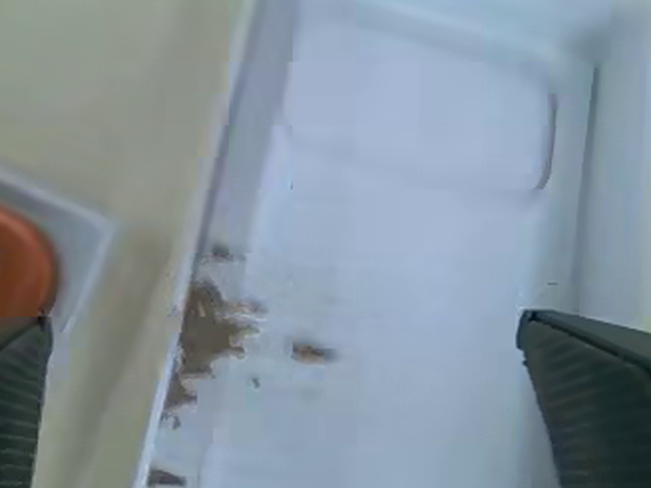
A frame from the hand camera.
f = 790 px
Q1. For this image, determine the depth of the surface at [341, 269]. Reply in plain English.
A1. In camera coordinates, the surface at [341, 269] has a depth of 0.187 m.

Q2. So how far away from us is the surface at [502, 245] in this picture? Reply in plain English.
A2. Seen from the camera, the surface at [502, 245] lies at a depth of 0.200 m.

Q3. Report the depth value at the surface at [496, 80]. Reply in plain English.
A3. From where the picture was taken, the surface at [496, 80] is about 0.216 m away.

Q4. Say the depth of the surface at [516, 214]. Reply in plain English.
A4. The camera sees the surface at [516, 214] at a depth of 0.204 m.

